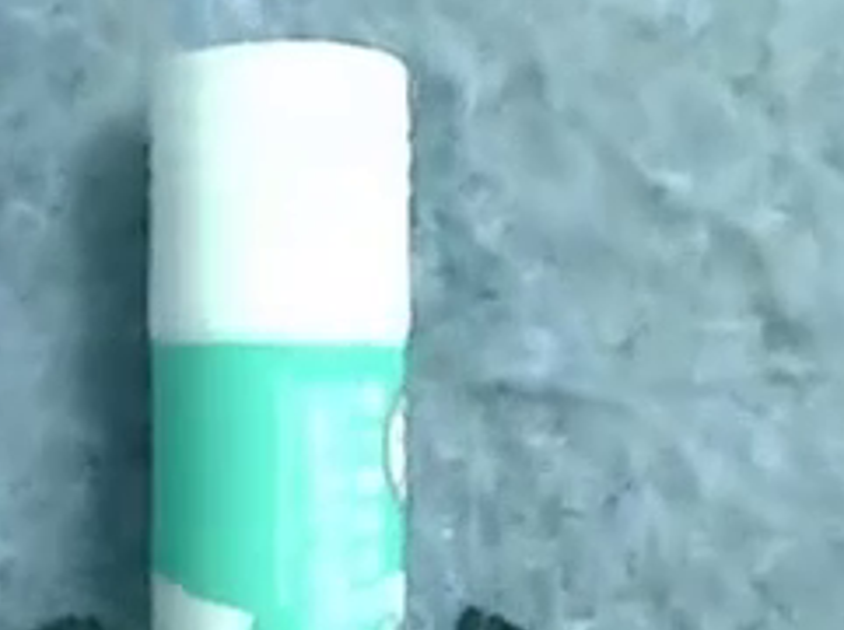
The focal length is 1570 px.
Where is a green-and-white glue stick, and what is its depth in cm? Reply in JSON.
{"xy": [274, 568], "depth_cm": 11.5}
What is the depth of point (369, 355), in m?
0.117
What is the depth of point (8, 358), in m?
0.131
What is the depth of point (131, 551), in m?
0.131
